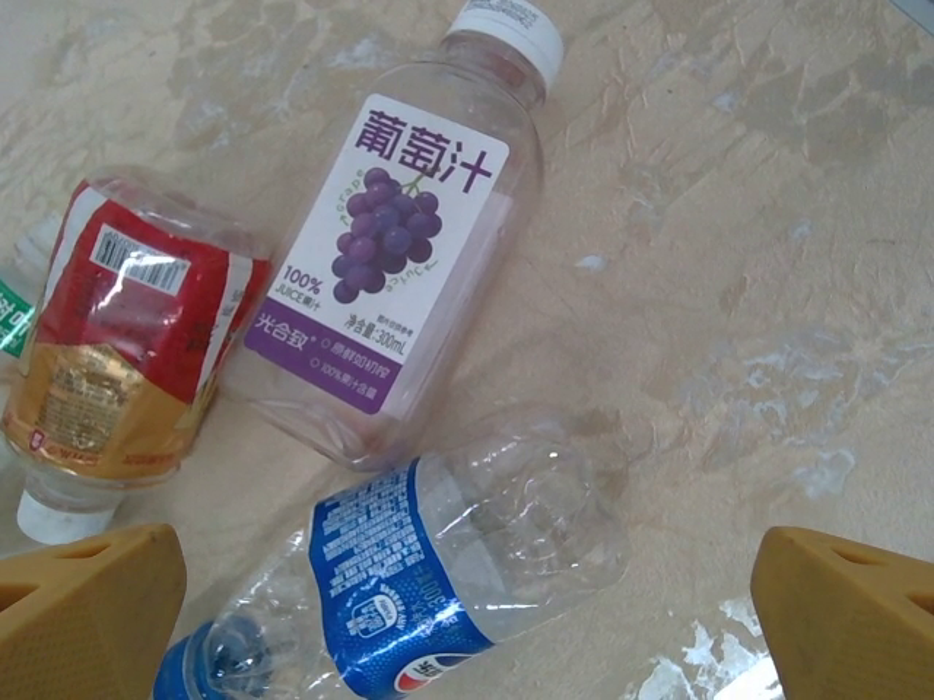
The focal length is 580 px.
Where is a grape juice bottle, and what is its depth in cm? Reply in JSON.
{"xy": [355, 334], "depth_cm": 17.6}
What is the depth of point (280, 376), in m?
0.18
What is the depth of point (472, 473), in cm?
16.0
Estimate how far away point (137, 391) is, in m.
0.18
